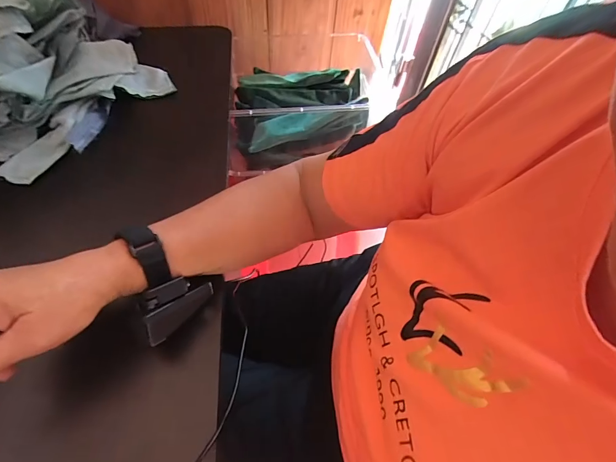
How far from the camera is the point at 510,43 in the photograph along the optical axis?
21.4cm

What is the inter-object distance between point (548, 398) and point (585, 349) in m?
0.028

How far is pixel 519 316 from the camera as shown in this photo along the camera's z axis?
19.2 cm

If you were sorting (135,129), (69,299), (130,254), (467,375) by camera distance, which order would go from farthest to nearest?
(135,129) → (130,254) → (69,299) → (467,375)

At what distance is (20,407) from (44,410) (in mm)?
23

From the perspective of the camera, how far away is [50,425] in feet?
1.245

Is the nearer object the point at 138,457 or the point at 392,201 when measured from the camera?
the point at 392,201

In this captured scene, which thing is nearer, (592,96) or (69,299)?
(592,96)

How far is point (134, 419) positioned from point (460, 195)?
0.430 meters

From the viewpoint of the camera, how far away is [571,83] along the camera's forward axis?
18.7 centimetres

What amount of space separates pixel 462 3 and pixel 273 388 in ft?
3.368

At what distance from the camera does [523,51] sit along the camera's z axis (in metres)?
0.206

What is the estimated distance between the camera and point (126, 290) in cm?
28.3

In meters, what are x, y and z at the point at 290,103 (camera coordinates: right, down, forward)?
(-0.035, -0.251, 0.681)

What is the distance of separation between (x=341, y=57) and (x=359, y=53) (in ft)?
0.201

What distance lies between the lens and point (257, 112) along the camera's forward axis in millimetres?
532

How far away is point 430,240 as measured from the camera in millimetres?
245

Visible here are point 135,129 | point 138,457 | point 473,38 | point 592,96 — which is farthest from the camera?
point 473,38

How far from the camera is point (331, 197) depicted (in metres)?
0.333

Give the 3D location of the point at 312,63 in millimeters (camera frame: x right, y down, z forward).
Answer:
(12, -456, 945)

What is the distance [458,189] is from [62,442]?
0.466m

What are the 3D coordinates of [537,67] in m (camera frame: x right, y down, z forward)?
(0.126, -0.090, 0.198)

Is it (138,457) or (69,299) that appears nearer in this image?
(69,299)
